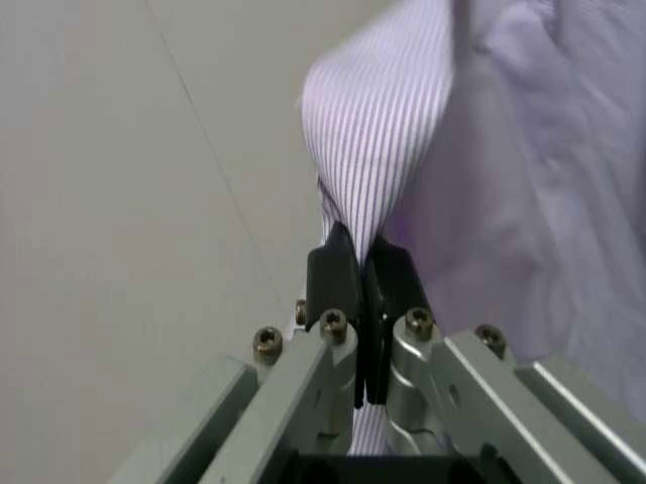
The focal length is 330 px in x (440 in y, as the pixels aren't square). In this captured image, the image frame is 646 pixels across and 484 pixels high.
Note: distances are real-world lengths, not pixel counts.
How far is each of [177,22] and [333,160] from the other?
0.422 metres

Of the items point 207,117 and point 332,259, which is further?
point 207,117

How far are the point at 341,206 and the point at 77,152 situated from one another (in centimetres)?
45.0

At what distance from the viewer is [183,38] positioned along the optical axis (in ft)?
1.446

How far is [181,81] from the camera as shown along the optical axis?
44.7cm

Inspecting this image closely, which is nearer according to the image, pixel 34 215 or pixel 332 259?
pixel 332 259

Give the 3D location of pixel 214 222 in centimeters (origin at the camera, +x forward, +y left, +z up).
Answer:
(48.3, 15.7, 2.4)

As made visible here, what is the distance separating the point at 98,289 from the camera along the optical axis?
468mm

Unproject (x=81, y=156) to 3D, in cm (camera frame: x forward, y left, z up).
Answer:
(42.4, 31.4, 8.6)

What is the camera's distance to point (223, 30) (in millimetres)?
456

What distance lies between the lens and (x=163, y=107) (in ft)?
1.451

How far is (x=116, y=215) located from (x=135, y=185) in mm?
41

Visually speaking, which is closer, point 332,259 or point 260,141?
point 332,259

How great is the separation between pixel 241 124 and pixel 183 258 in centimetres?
17.2

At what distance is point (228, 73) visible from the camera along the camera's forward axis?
46.4 centimetres

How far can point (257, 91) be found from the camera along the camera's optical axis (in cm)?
47.7

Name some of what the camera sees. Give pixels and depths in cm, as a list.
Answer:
- fabric (389, 132): 11.5 cm

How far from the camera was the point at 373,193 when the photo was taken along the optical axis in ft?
0.387
